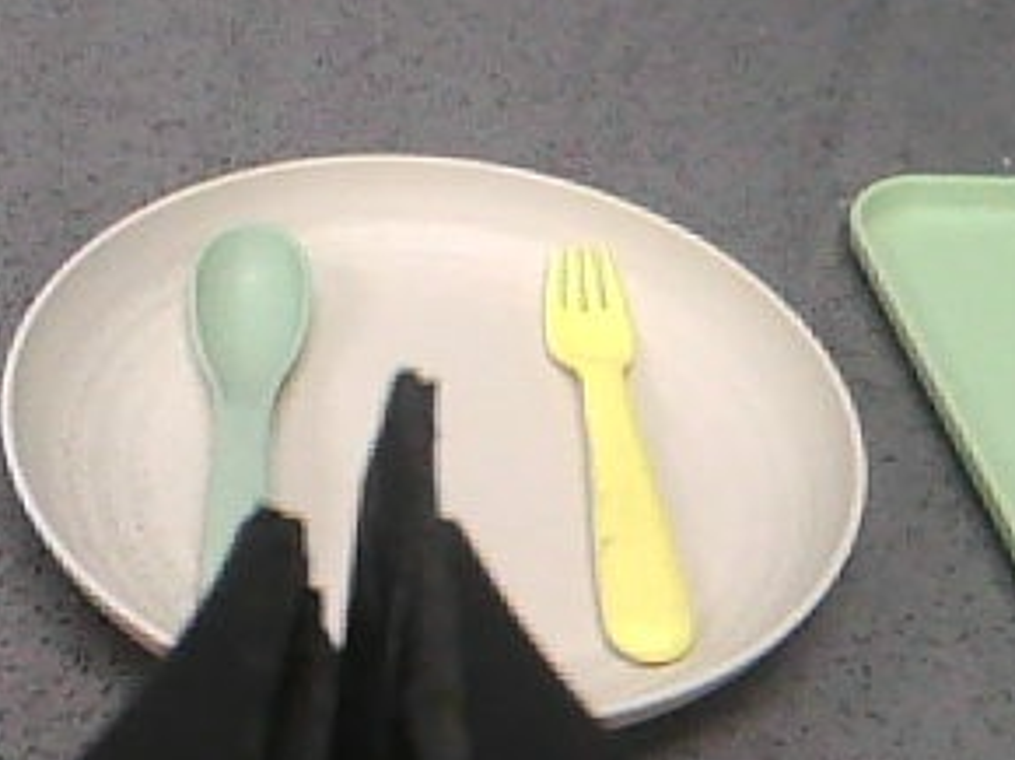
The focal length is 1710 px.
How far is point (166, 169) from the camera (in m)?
0.588
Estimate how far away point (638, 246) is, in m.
0.526
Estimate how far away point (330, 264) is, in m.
0.530
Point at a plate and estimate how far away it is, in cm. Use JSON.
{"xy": [425, 246], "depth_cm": 53.9}
